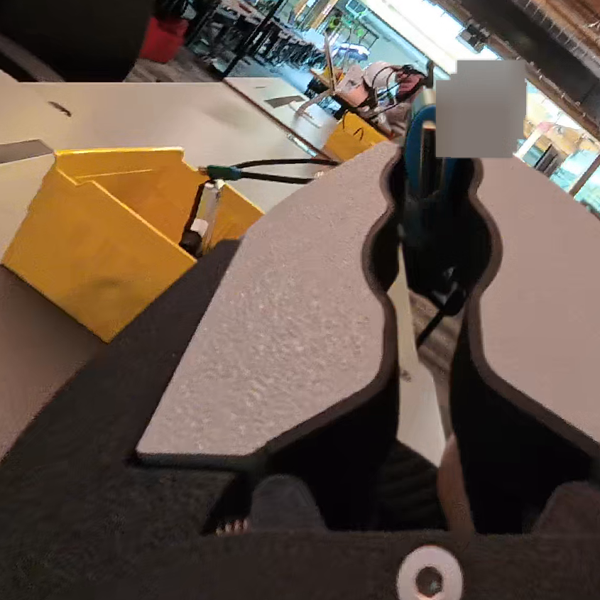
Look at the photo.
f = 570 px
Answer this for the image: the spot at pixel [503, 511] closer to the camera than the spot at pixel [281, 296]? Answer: No
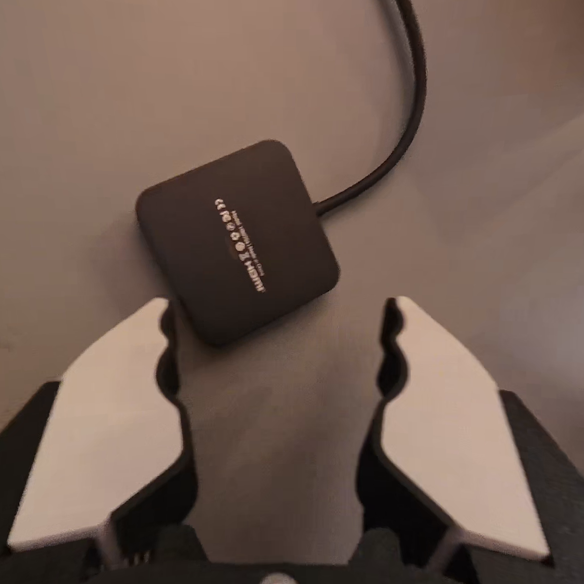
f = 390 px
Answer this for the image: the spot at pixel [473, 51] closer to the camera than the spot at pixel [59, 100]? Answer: No
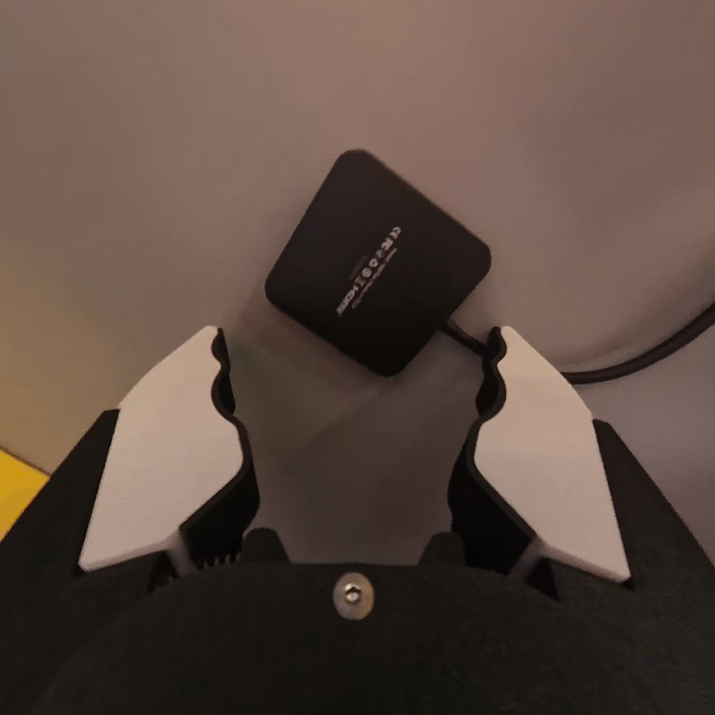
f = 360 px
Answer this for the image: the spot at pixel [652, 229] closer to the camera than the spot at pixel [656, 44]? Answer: No
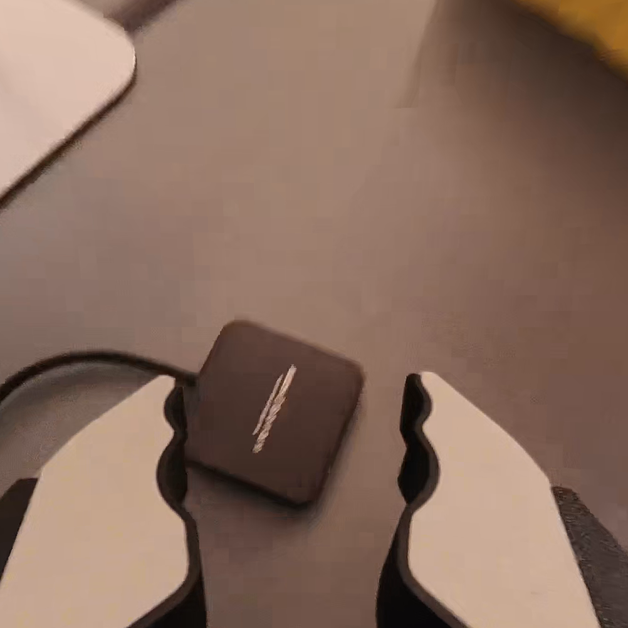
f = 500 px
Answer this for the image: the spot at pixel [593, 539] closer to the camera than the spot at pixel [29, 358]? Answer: Yes
